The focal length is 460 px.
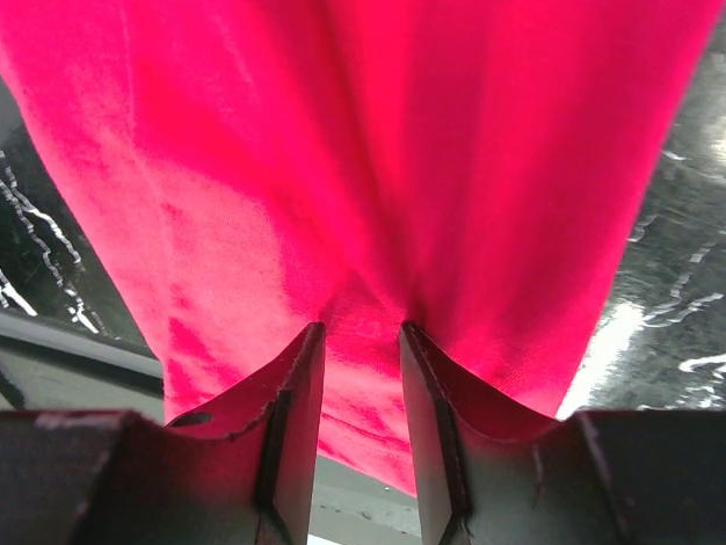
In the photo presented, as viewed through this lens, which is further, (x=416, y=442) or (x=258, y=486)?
(x=416, y=442)

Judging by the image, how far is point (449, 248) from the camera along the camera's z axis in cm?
12.2

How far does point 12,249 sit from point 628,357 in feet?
0.76

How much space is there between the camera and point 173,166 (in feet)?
0.41

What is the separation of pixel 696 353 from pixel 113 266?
0.19m

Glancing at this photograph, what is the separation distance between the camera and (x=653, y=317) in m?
0.12

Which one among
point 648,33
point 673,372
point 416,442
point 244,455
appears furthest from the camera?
point 673,372

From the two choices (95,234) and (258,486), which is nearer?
(258,486)

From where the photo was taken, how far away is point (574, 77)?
0.09 metres

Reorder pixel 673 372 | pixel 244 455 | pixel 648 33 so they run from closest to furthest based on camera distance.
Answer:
pixel 244 455 < pixel 648 33 < pixel 673 372

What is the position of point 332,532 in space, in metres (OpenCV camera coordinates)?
(-0.019, 0.164, 0.283)

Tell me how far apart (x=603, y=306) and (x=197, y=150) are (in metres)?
0.12

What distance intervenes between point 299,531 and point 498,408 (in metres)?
0.05

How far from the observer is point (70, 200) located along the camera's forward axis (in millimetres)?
144

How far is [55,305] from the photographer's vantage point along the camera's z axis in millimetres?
205

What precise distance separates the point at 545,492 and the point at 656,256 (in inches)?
3.63

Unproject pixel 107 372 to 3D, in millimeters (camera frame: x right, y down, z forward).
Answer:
(-133, 52, 236)

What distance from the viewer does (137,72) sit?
112 mm

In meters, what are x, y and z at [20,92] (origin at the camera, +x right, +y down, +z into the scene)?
(-0.093, -0.049, 0.123)

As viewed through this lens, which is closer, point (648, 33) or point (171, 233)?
point (648, 33)

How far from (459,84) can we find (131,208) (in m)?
0.10

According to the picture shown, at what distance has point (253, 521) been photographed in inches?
2.58

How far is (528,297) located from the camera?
12.4 cm
